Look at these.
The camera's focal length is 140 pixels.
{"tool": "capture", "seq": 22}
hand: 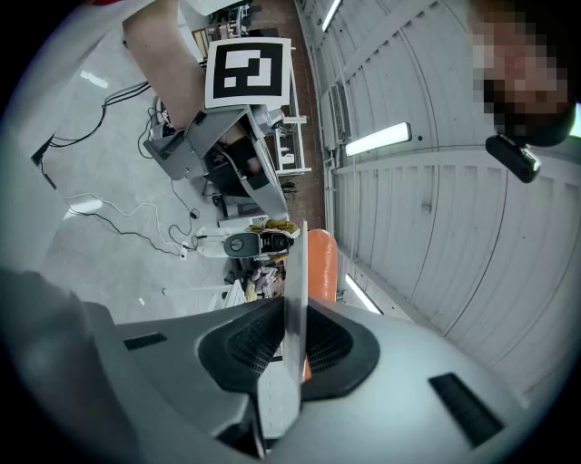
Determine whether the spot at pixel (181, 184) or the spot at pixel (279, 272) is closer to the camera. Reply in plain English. The spot at pixel (181, 184) is closer to the camera.
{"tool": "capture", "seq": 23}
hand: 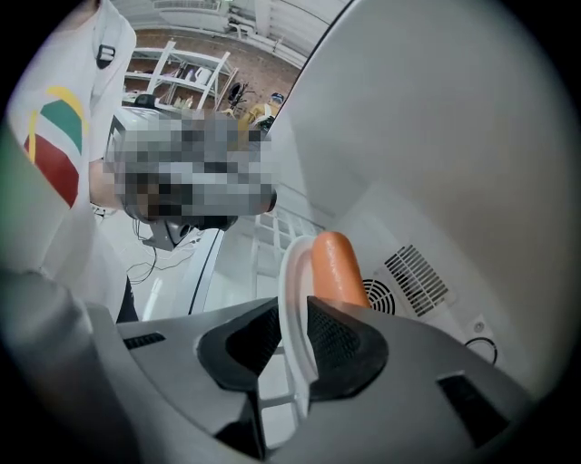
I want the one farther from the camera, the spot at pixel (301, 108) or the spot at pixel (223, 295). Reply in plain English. That would be the spot at pixel (223, 295).
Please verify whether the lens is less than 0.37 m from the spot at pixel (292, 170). Yes
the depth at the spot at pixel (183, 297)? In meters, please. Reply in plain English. Approximately 0.30 m.
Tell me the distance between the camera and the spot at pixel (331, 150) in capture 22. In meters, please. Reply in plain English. Looks like 2.60 m.
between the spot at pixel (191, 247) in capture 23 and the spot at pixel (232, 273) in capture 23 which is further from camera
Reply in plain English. My answer is the spot at pixel (191, 247) in capture 23.
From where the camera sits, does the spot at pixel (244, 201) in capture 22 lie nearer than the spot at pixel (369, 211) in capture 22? No
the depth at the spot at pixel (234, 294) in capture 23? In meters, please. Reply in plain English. I'd say 0.33 m.
